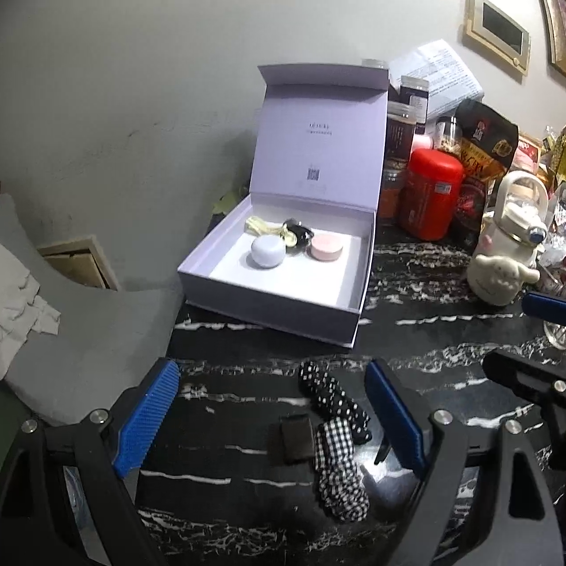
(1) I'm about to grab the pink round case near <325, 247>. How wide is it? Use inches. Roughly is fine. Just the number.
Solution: 2
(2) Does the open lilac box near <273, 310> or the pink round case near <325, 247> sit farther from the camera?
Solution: pink round case
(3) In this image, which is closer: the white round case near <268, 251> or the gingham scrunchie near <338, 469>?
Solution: gingham scrunchie
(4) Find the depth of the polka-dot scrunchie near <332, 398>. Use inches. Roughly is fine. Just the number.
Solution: 9
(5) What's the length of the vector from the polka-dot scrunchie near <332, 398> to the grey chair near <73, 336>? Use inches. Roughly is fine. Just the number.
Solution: 30
